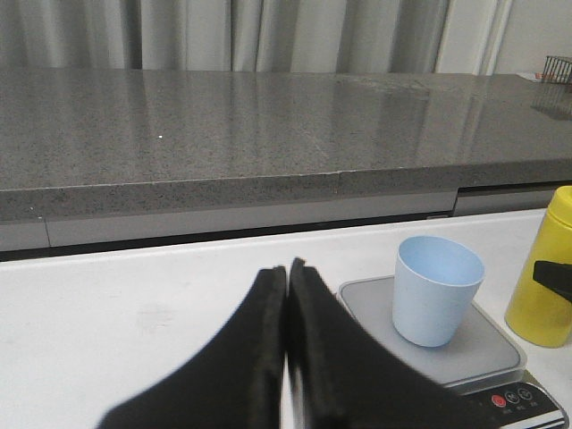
Query: Which of the cup or the bottle at (539, 312) does not have the other one to its right, from the camera's view?
Result: the bottle
Query: If the bottle at (539, 312) were pushed directly toward the centre of the photo, which way would it move in the image, left or right?
Result: left
